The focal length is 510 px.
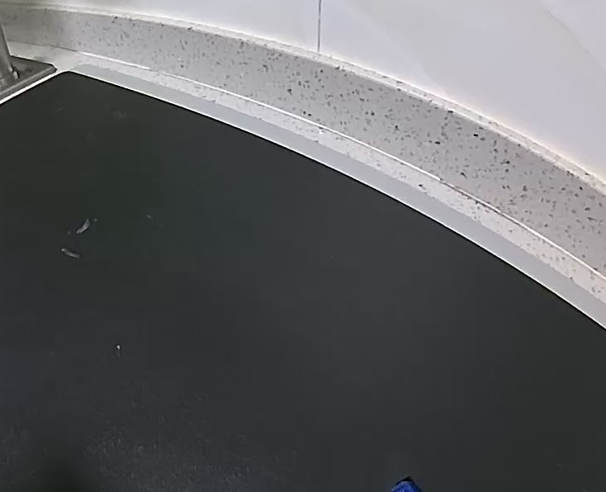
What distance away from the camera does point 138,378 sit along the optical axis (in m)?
0.238

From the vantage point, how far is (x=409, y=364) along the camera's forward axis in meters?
0.261

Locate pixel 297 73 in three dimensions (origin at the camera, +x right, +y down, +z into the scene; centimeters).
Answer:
(0.1, -14.5, 41.2)

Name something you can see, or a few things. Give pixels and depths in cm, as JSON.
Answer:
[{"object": "mat", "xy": [215, 320], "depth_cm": 27.0}]

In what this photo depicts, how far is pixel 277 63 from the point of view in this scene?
0.418 metres

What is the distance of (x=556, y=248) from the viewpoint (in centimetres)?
34.6

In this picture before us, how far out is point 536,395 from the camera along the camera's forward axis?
254mm

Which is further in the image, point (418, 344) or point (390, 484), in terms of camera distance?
point (418, 344)

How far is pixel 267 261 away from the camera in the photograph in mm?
306

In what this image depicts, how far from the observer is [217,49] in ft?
1.459

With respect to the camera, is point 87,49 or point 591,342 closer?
point 591,342

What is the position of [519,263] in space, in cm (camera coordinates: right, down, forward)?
(15.0, 0.6, 32.8)

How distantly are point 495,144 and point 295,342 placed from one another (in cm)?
20.6

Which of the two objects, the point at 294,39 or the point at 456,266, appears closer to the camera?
the point at 456,266

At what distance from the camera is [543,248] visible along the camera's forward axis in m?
0.346

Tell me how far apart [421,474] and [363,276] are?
4.88 inches

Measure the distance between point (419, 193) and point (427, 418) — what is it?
0.602ft

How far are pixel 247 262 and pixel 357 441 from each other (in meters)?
0.128
